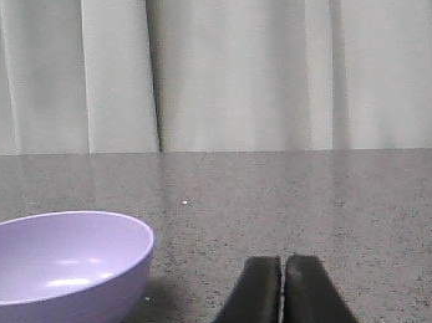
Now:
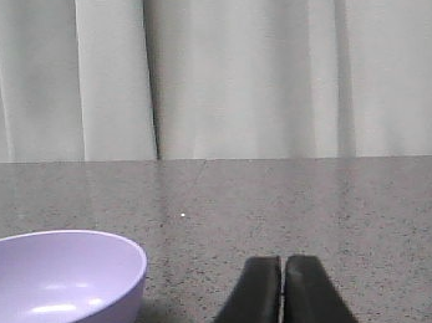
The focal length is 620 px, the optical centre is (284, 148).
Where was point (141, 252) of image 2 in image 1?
[148, 230]
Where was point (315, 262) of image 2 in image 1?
on the gripper
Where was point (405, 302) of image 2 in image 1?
[393, 279]
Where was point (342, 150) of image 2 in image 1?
[337, 143]
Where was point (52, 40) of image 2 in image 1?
[59, 36]
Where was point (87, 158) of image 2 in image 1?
[92, 150]
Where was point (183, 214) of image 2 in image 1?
[185, 201]
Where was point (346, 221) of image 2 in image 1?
[340, 208]
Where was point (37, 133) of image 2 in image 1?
[44, 126]
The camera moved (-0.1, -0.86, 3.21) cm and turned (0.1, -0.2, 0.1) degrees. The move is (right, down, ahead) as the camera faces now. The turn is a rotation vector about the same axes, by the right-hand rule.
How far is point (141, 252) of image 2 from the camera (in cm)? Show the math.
Same point in image 1: (148, 230)
Lens distortion: small
With the camera's turn undone = (148, 230) rotated by (-0.1, 0.2, -0.1) degrees = (150, 231)
Disparity in y = 231 - 252 = -21 px
Pixels from centre = 231 - 148 = 83 px
Depth = (focal length * move down - pixels from centre * move ahead) / disparity = (620 * (-0.86) - 83 * 3.21) / (-21) = (-533.2 - 266.43) / (-21) = -799.63 / (-21) = 38.1 cm
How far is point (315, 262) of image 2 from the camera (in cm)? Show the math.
Same point in image 1: it moves with the camera, so can't triangulate
Estimated depth: about 11.3 cm
